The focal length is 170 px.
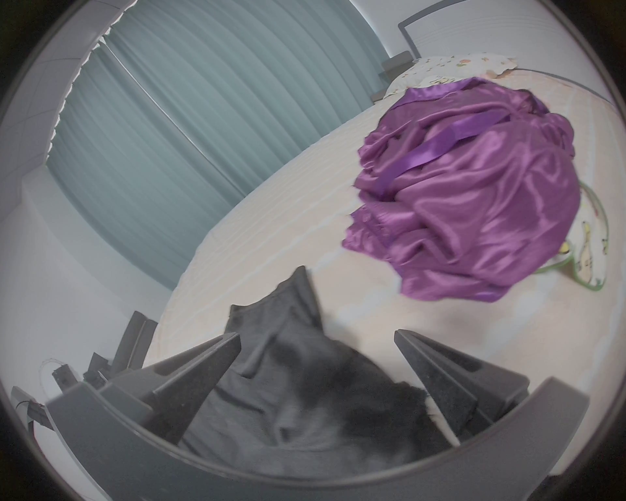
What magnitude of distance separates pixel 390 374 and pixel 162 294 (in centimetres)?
246.1

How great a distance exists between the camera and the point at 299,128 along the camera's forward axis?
109.8cm

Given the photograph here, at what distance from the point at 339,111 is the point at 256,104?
2.023 feet

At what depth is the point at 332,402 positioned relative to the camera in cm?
8.8

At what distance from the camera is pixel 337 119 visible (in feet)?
3.60

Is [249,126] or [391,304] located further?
[249,126]

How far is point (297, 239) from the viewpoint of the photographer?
0.27 metres

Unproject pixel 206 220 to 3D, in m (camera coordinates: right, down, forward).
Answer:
(-0.972, -0.281, 1.383)

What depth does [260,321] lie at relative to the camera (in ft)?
0.59

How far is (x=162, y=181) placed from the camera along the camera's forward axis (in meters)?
1.08

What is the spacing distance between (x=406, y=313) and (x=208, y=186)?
1.55 meters

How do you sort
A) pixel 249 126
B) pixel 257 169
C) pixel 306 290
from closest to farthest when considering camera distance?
pixel 306 290 < pixel 249 126 < pixel 257 169

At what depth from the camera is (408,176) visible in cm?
10.4

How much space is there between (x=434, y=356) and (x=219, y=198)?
61.99 inches

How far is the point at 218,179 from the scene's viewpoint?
1.20 metres

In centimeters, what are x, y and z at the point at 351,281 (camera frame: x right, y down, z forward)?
(3.8, 3.0, 15.8)

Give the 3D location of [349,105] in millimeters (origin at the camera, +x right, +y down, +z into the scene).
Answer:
(288, -1129, 1045)

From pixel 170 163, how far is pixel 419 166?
1666mm

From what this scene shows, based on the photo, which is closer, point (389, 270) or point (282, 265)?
point (389, 270)

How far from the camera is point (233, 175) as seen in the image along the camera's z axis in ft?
3.98

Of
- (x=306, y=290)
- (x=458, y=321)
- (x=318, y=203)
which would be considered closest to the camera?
(x=458, y=321)

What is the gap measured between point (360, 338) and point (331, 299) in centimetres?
4.9

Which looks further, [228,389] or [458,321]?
[228,389]
